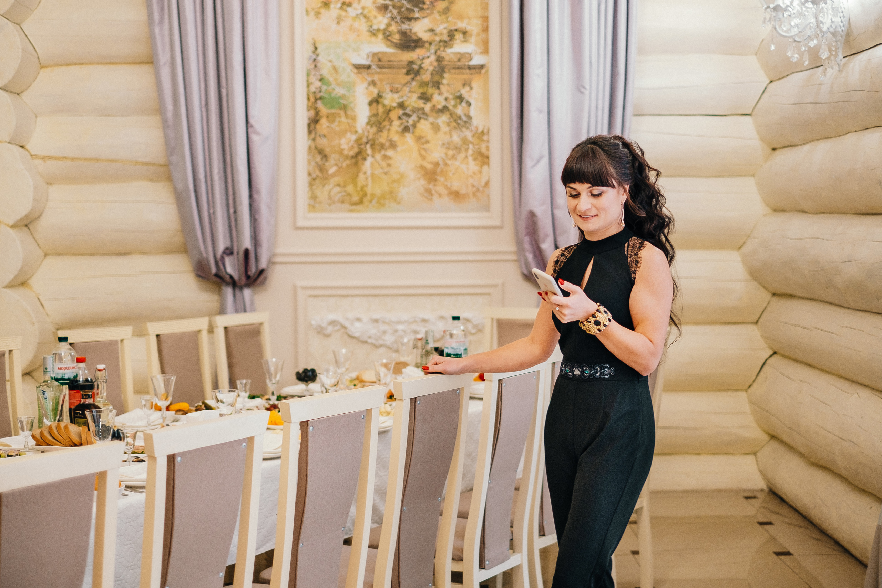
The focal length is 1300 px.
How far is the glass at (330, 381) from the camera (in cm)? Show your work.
Edge pixels: (328, 365), (328, 392)
True span ≈ 10.4 cm
Span in the image = 392 - 365 = 27 px
Distance = focal length × true span / span in the image = 1300 × 10.4 / 27 = 500.7 cm
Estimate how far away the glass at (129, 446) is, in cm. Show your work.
Edge pixels: (130, 427), (129, 465)
True span ≈ 10.6 cm
Span in the image = √((130 - 129)² + (465 - 427)²) = 38 px
Distance = focal length × true span / span in the image = 1300 × 10.6 / 38 = 362.6 cm
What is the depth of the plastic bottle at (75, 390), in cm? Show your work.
Edge pixels: (85, 358), (70, 421)
True span ≈ 19.9 cm
Span in the image = √((85 - 70)² + (421 - 358)²) = 65 px
Distance = focal length × true span / span in the image = 1300 × 19.9 / 65 = 398.0 cm
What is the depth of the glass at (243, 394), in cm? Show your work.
Edge pixels: (243, 379), (243, 410)
True span ≈ 11.3 cm
Span in the image = 410 - 379 = 31 px
Distance = focal length × true span / span in the image = 1300 × 11.3 / 31 = 473.9 cm
